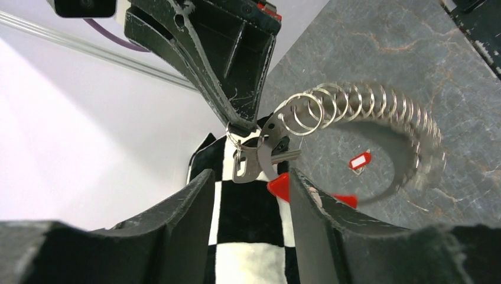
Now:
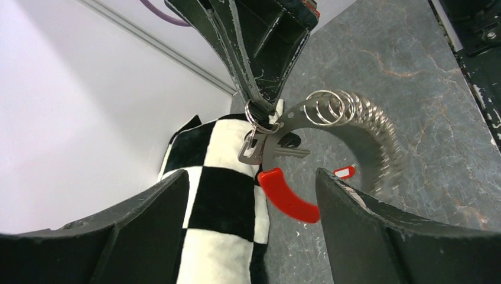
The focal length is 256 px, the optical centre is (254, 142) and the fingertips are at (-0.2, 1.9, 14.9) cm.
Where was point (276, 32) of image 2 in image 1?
[242, 46]
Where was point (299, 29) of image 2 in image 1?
[264, 37]
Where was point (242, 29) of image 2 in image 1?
[207, 53]
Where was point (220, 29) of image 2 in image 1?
[186, 57]
